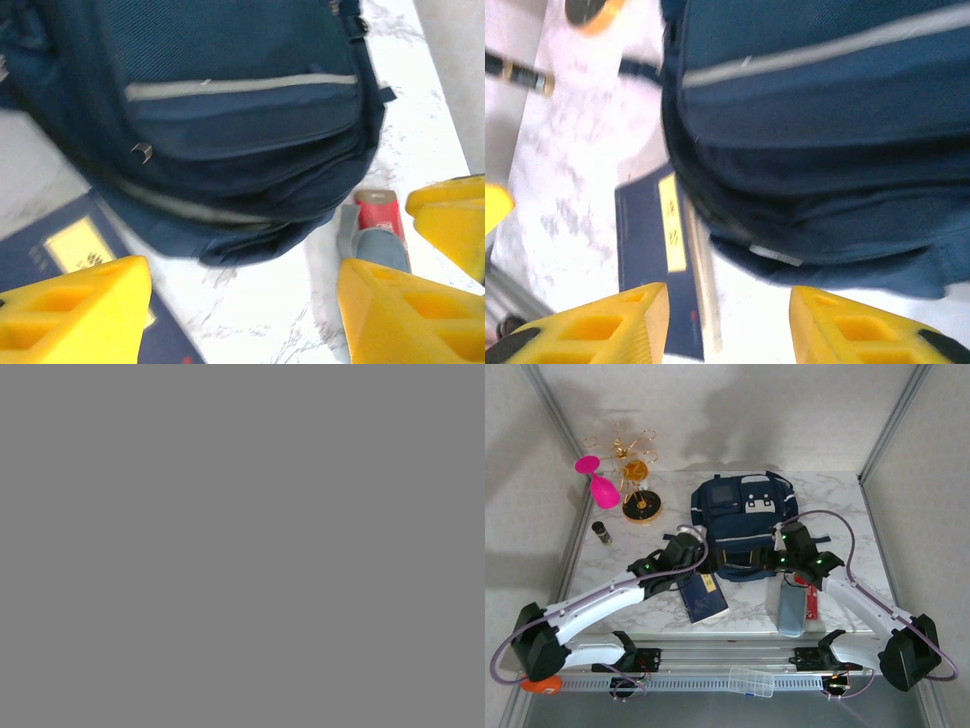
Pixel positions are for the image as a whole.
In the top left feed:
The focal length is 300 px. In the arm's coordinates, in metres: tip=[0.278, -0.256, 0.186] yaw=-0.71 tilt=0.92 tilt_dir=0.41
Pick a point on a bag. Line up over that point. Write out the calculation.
Bag: at (242, 114)
Where the gripper would land: (138, 268)
Error right in the picture ≈ 0.054 m
Error up in the picture ≈ 0.119 m
Picture right, in the arm's axes = (cos(yaw), sin(yaw)) = (cos(-0.71), sin(-0.71)) = (0.758, -0.652)
Picture up, in the arm's axes = (-sin(yaw), cos(yaw)) = (0.652, 0.758)
Move = error right · picture right + error up · picture up = 0.054 · (0.758, -0.652) + 0.119 · (0.652, 0.758) = (0.119, 0.055) m
New position = tip + move = (0.278, -0.256) + (0.119, 0.055) = (0.397, -0.201) m
Distance to move = √(0.119² + 0.055²) = 0.131 m
Already lined up (within 0.02 m)? 0.131 ≥ 0.02, so no
